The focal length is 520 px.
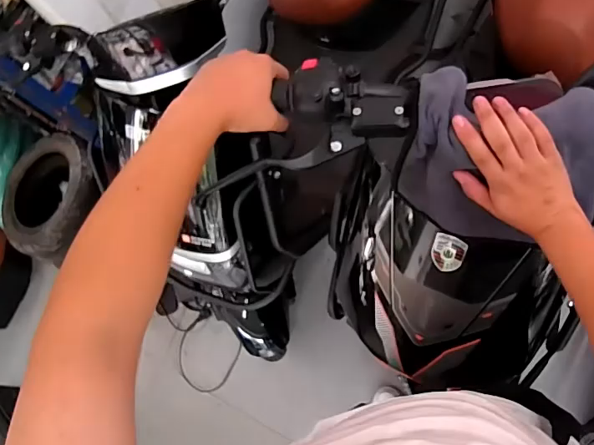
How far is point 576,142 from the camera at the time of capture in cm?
49.1

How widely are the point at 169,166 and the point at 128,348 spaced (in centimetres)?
15.6

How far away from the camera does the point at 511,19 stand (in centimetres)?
94.7

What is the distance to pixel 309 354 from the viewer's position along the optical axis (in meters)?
1.61

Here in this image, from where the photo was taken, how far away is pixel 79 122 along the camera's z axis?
142.5 cm

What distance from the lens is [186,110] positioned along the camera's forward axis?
0.47 m

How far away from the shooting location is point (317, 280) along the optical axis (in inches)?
61.35

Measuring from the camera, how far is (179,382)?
1736mm

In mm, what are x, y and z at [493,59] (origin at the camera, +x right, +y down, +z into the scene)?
(519, -452, 1279)

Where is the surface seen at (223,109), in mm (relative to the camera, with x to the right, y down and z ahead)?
(-73, -108, 489)

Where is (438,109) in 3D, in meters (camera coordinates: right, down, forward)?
(0.139, -0.114, 0.493)

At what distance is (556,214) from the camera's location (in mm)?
497

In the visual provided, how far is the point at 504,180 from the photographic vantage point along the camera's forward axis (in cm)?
49.5
